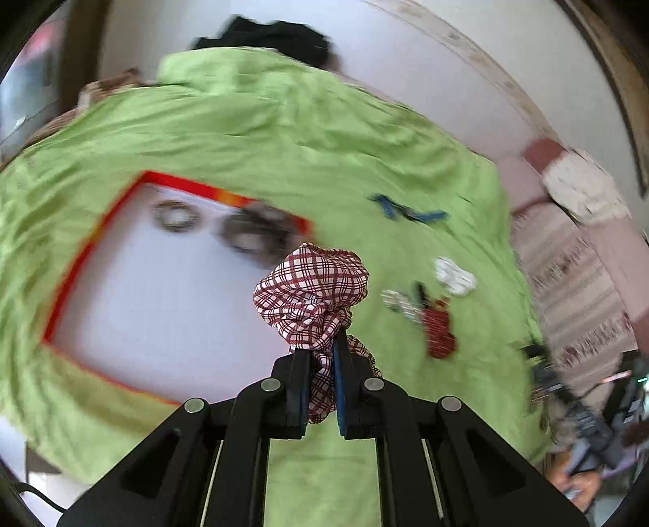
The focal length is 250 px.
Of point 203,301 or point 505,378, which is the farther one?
point 505,378

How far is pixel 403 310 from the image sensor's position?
0.37 m

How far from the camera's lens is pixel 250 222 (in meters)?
0.27

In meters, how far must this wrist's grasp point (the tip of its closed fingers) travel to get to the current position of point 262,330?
0.14

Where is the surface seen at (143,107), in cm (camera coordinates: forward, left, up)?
(34.6, 38.8, 35.6)

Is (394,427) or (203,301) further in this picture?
(203,301)

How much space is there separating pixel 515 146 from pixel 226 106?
112.4cm

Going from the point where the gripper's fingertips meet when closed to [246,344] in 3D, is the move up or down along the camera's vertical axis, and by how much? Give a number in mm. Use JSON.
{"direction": "down", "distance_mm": 39}

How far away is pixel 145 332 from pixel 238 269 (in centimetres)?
13.1

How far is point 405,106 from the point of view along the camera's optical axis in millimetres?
529

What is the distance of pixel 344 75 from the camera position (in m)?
0.67

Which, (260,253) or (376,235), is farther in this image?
(376,235)

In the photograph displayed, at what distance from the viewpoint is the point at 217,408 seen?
0.233ft

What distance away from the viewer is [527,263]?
605 millimetres

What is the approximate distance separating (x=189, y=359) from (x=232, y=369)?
0.04 meters

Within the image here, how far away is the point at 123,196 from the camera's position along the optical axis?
238 millimetres

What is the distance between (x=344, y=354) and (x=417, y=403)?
0.119ft

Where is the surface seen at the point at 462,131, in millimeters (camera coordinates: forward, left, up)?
(768, -559, 559)

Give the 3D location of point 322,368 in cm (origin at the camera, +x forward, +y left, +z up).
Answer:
(10.6, 0.0, -4.3)

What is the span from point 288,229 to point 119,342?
0.23 metres

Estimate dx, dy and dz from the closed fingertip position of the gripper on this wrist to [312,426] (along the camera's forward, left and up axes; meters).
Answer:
(0.083, 0.010, -0.120)

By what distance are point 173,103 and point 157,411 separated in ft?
1.83

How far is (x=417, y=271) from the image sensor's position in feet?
1.47

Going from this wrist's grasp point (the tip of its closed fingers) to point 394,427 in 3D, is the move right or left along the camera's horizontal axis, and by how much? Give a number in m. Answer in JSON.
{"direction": "right", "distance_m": 0.021}

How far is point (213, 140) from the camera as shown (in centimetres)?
41.0

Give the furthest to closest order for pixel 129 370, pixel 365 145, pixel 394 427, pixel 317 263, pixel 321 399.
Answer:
pixel 365 145 > pixel 129 370 > pixel 317 263 > pixel 321 399 > pixel 394 427

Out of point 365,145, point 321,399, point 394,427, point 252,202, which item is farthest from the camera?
point 365,145
